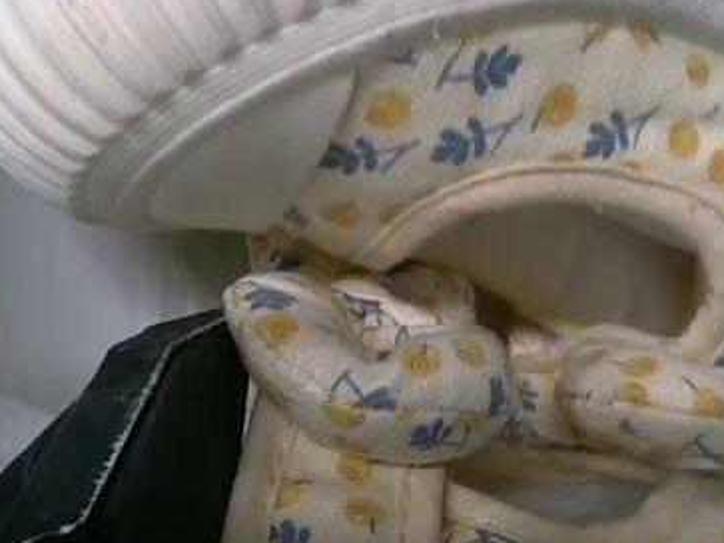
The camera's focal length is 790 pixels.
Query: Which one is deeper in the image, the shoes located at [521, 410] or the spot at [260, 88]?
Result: The shoes located at [521, 410].
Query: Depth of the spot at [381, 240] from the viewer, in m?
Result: 0.10 m.
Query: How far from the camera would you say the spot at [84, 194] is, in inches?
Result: 3 in.
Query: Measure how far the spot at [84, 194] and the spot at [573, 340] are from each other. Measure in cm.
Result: 6 cm.
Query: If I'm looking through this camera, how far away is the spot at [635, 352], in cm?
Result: 10 cm.
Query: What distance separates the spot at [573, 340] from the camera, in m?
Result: 0.10 m.
